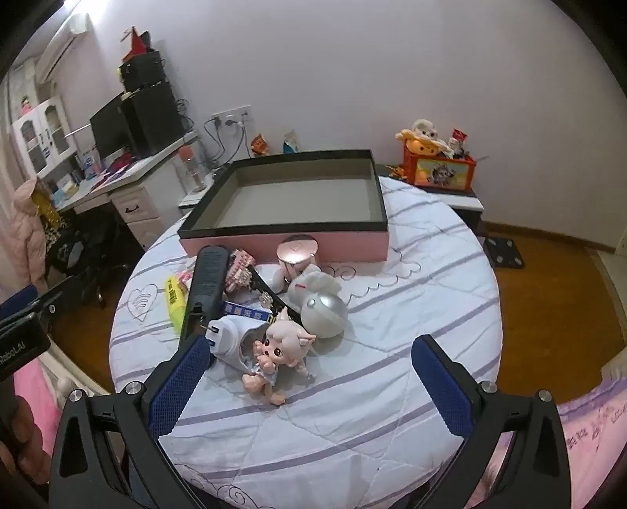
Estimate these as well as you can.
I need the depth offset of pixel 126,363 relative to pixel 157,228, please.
around -0.815 m
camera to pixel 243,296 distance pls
around 0.285 m
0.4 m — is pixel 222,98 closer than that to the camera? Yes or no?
no
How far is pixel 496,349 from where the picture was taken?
around 0.188 m
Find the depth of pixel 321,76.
around 0.873 m
